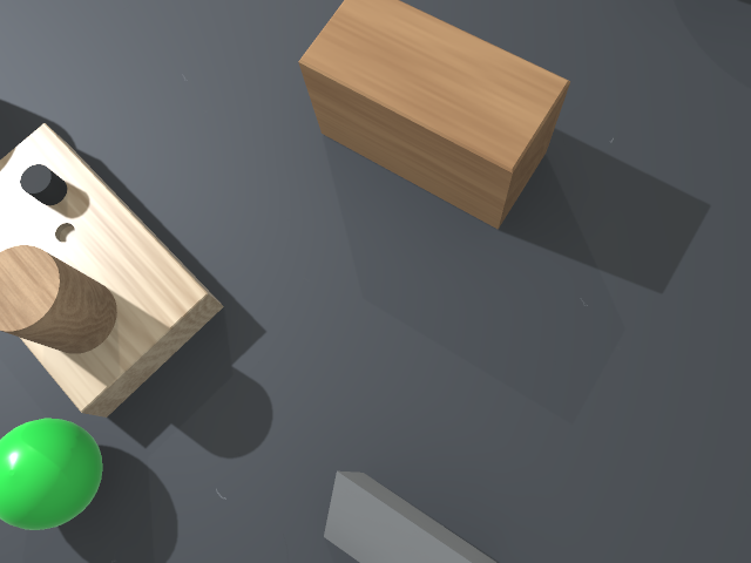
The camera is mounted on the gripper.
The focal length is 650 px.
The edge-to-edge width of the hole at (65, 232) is 0.9 cm.
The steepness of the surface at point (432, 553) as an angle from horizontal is 69°.
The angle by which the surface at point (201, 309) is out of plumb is 1°.
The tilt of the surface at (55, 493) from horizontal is 48°.
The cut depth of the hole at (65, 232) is 0.4 cm.
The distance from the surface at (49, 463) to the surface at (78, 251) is 8.9 cm.
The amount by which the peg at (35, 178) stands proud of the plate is 1.3 cm.
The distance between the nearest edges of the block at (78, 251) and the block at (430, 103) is 8.8 cm.
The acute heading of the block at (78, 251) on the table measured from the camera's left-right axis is 45°.
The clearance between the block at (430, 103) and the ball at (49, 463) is 16.2 cm.
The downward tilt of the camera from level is 73°.
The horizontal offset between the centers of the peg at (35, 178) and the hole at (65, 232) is 2.1 cm.
